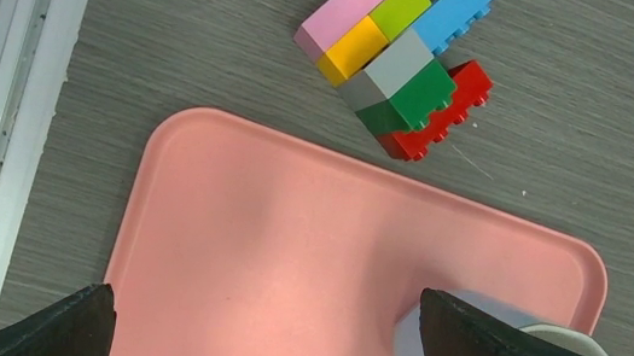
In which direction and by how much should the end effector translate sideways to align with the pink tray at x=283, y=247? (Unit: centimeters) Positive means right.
0.8
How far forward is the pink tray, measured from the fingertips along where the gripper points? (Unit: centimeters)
11.8
